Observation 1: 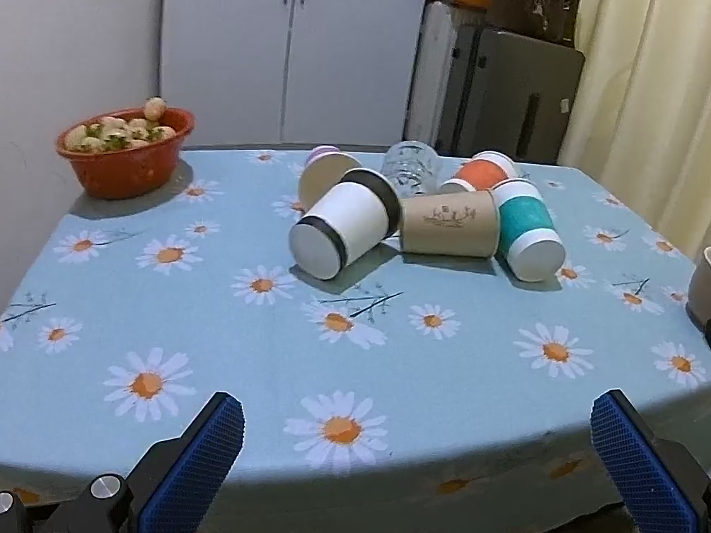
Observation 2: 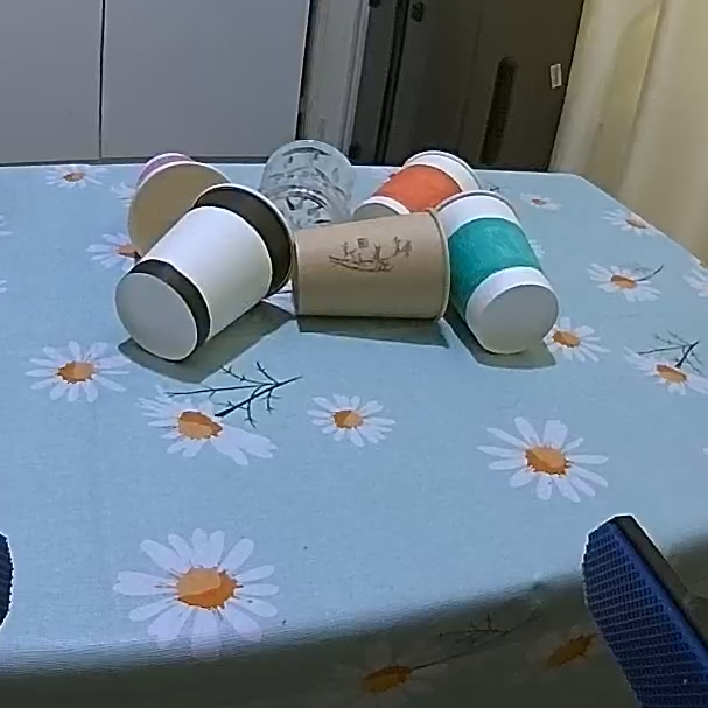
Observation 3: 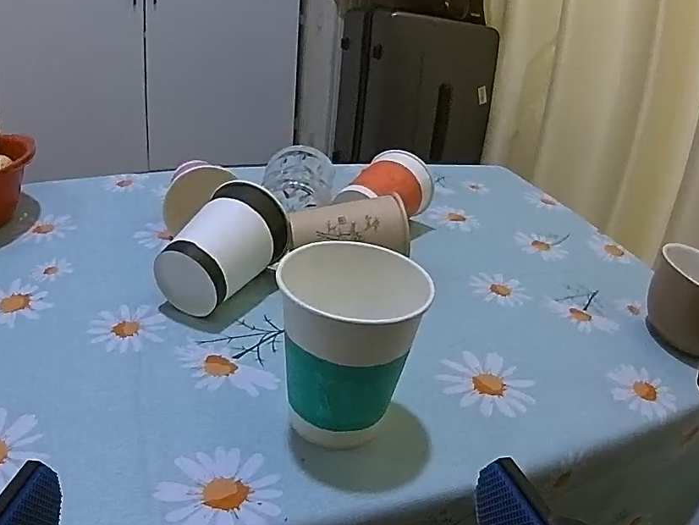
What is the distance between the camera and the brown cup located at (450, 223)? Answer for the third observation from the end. The range from the camera to the brown cup located at (450, 223) is 16 inches.
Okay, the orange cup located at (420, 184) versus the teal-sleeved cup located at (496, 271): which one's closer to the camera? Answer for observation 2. The nearer to the camera, of the orange cup located at (420, 184) and the teal-sleeved cup located at (496, 271), is the teal-sleeved cup.
